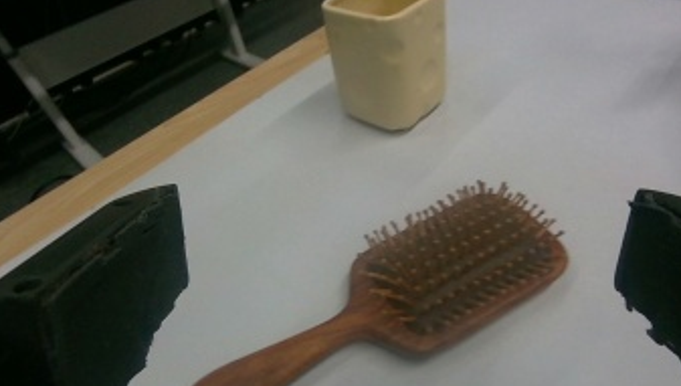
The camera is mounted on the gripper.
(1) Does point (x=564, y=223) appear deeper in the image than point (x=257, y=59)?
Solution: no
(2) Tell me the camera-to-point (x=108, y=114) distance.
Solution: 179.8 cm
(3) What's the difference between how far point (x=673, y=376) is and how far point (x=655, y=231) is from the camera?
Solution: 14.3 cm
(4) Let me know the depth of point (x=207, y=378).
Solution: 24.7 cm
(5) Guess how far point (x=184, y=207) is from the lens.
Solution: 38.0 cm
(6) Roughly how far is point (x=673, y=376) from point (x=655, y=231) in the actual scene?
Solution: 20.4 cm
